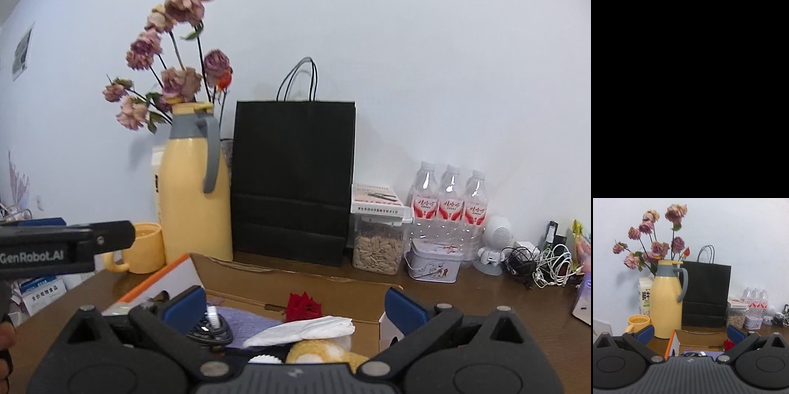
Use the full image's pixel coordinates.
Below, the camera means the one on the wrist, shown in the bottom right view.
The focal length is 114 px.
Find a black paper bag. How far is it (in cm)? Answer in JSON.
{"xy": [705, 296], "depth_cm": 55.9}
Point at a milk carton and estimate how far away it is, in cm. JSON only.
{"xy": [645, 296], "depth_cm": 49.3}
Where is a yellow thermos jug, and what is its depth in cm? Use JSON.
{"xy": [667, 301], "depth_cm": 41.4}
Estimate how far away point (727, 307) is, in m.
0.559
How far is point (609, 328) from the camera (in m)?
0.735
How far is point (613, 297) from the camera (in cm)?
68.4
